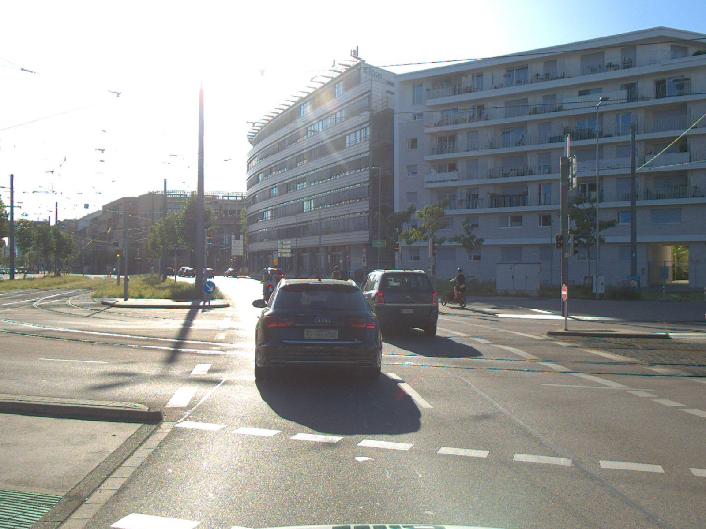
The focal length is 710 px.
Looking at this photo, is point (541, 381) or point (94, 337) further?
point (94, 337)

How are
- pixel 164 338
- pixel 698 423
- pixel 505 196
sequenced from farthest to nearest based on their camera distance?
1. pixel 505 196
2. pixel 164 338
3. pixel 698 423

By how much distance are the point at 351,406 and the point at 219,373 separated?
3.25 m

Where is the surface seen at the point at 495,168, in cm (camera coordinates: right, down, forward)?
(1426, -914, 7105)

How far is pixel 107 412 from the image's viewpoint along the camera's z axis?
296 inches

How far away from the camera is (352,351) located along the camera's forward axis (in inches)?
367

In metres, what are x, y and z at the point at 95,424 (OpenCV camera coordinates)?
(-2.65, 1.57, 7.31)

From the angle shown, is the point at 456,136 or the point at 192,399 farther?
the point at 456,136

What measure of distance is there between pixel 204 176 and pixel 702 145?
4239cm

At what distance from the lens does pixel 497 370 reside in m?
12.2

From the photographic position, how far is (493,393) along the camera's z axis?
9512mm

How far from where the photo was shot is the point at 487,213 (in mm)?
70538

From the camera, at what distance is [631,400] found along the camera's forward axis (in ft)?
30.0

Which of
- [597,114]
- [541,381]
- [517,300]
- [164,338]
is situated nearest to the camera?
[541,381]

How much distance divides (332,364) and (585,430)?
326cm

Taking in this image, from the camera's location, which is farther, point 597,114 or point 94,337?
point 597,114

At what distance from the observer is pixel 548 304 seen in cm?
3535

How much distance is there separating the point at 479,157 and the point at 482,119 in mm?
3794

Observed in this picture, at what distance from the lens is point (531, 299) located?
39.0 meters

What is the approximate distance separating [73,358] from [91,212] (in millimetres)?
38721

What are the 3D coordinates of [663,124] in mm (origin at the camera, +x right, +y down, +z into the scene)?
(27319, -11706, 62614)

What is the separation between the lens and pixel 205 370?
12.0m

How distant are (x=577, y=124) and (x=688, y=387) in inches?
2380
